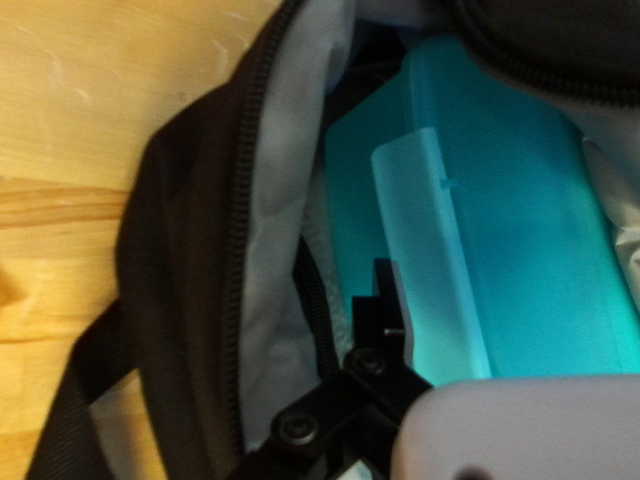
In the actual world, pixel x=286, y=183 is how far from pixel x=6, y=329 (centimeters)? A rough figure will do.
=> Roughly 11 cm in a straight line.
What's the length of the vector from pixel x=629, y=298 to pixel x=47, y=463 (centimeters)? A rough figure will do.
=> Just about 22 cm.
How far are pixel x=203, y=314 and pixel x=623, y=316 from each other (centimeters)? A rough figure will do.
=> Roughly 16 cm in a straight line.
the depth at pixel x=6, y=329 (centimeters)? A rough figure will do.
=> About 15 cm.
